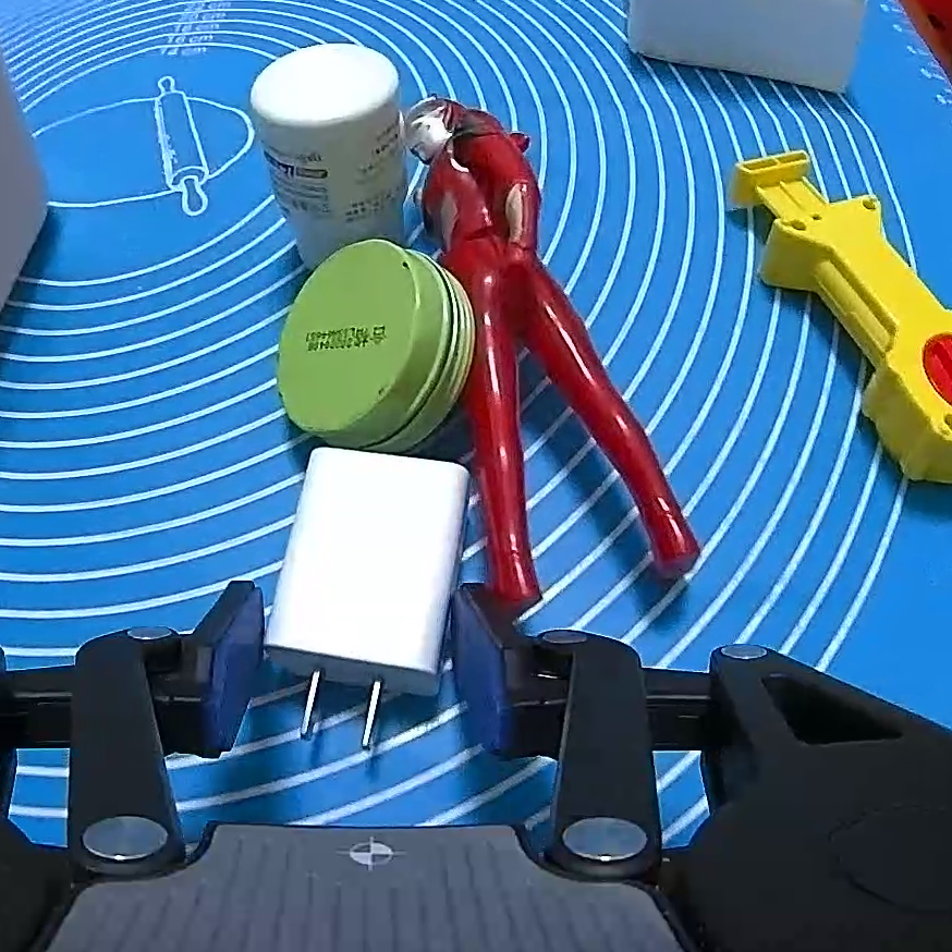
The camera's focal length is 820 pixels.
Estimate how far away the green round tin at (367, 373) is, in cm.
17.7
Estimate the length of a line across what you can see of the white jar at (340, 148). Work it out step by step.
Physical size ~ 3.5 cm
Opposite edges: (268, 169), (404, 130)
Apparent size = sqrt((404 - 268)**2 + (169 - 130)**2) = 141 px
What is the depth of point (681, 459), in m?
0.190
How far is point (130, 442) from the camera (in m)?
0.208
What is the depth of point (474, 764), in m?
0.157
